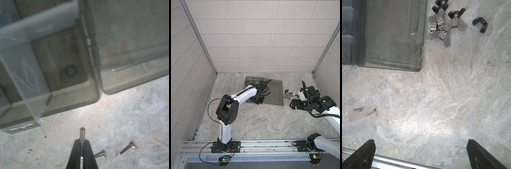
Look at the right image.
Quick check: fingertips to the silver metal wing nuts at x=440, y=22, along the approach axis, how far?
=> Around 23.3 centimeters forward.
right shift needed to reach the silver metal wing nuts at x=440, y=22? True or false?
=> true
